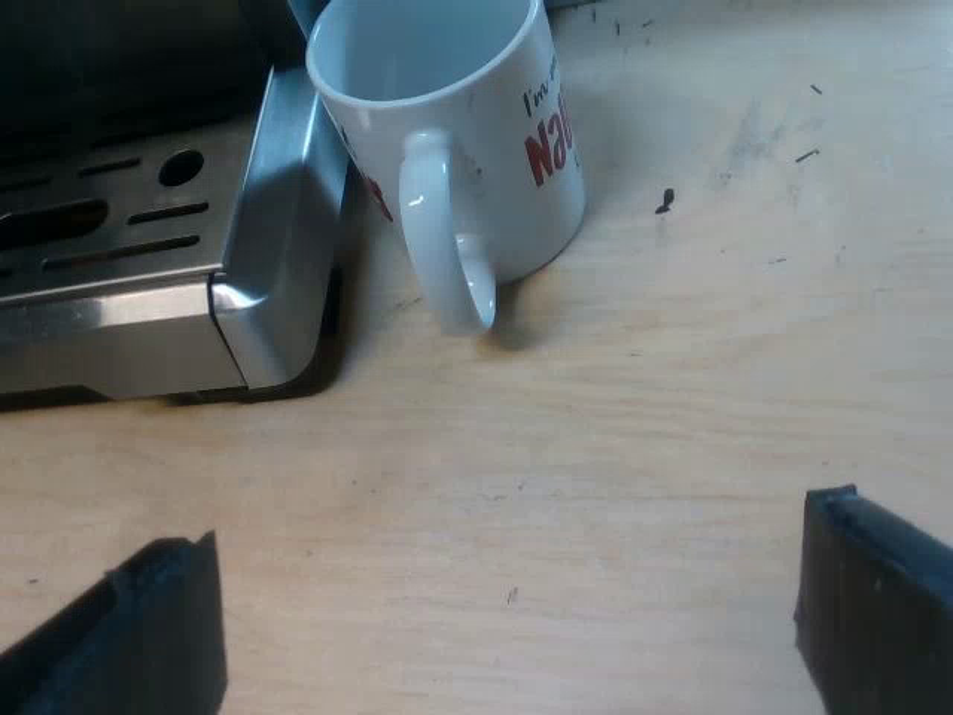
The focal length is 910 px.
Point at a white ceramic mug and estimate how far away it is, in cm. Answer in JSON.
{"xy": [492, 209], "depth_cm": 32.0}
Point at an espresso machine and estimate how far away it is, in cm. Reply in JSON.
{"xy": [173, 157], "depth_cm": 35.9}
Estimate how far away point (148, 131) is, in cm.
37.2
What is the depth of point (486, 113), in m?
0.290
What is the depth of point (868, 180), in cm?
34.0
